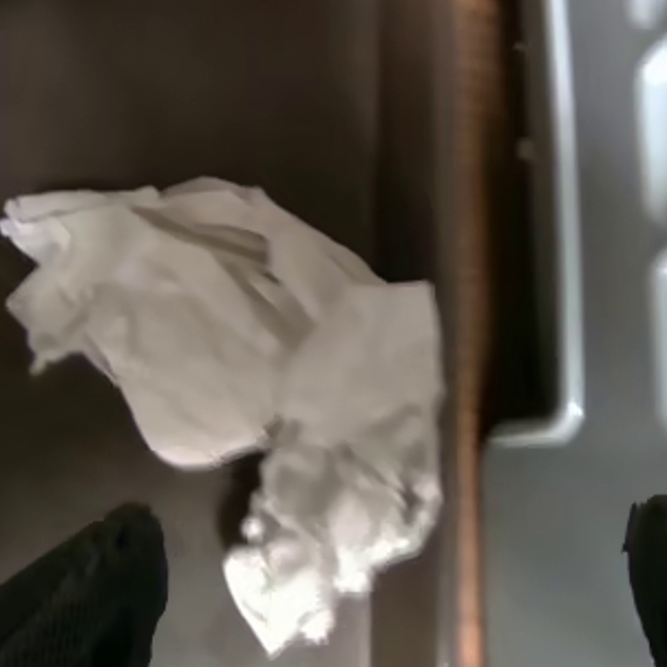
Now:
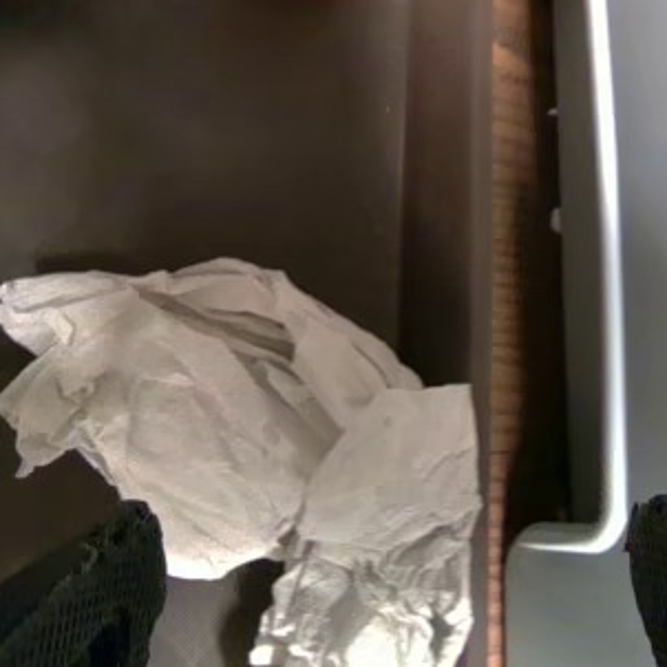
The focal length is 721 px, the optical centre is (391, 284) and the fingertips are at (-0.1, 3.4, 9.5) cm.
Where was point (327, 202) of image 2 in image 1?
[304, 130]
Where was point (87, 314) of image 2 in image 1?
[85, 228]
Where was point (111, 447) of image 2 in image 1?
[112, 347]
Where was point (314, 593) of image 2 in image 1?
[297, 471]
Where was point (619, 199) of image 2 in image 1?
[575, 124]
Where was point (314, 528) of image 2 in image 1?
[294, 413]
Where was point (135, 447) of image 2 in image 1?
[134, 347]
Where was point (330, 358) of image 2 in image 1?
[303, 263]
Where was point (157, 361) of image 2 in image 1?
[150, 271]
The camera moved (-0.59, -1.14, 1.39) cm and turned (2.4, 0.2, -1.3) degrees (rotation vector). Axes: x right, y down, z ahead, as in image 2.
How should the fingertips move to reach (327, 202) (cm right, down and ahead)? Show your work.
Match in image 1: (304, 130)
Lens distortion: small
Corrected for the turn = (304, 130) rotated by (-2.4, -0.2, 1.3) degrees = (305, 159)
Parallax in y = 159 − 202 = -43 px
Pixels from centre = 159 − 284 = -125 px
Depth = (focal length × move down − pixels from centre × move ahead) ÷ parallax = (721 × (-1.14) − (-125) × 1.39) ÷ (-43) = (-821.94 − (-173.75)) ÷ (-43) = -648.19 ÷ (-43) = 15.1 cm
Right of the camera = (x − centre x) × depth ÷ focal length = (327 − 391) × 15.1 ÷ 721 = -1.3 cm
Down from the camera = (y − centre y) × depth ÷ focal length = (202 − 284) × 15.1 ÷ 721 = -1.7 cm
From the fingertips = (right, down, depth) − fingertips = (-1.3, -1.7, 15.1) − (-0.1, 3.4, 9.5) = (-1.2, -5.1, 5.6) cm
If I closed now, would that point be between the fingertips? no
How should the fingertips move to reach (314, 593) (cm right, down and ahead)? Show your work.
Match in image 1: (297, 471)
Lens distortion: small
Corrected for the turn = (297, 471) rotated by (-2.4, -0.2, 1.3) degrees = (289, 501)
Parallax in y = 501 − 593 = -92 px
Pixels from centre = 501 − 284 = 217 px
Depth = (focal length × move down − pixels from centre × move ahead) ÷ parallax = (721 × (-1.14) − 217 × 1.39) ÷ (-92) = (-821.94 − 301.63) ÷ (-92) = -1123.57 ÷ (-92) = 12.2 cm
Right of the camera = (x − centre x) × depth ÷ focal length = (314 − 391) × 12.2 ÷ 721 = -1.3 cm
Down from the camera = (y − centre y) × depth ÷ focal length = (593 − 284) × 12.2 ÷ 721 = 5.2 cm
From the fingertips = (right, down, depth) − fingertips = (-1.3, 5.2, 12.2) − (-0.1, 3.4, 9.5) = (-1.2, 1.8, 2.7) cm
If I closed now, would that point be between the fingertips? no
